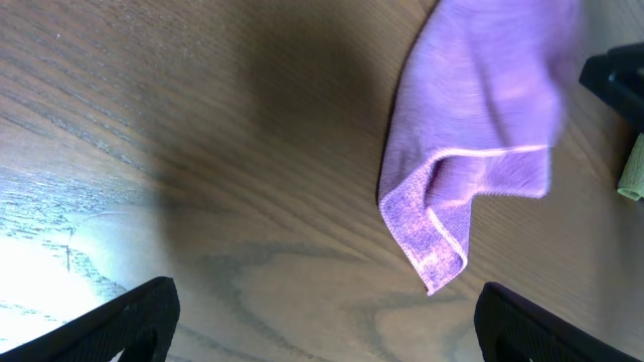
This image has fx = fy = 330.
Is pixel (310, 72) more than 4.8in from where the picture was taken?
yes
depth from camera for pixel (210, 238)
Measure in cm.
It's roughly 18cm from the lens.
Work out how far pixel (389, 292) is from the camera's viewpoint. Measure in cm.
About 24cm.
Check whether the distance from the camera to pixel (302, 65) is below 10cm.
no
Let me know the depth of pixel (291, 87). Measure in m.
Roughly 0.20m from the viewpoint.
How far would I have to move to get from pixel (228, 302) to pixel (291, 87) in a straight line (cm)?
Roughly 13cm.
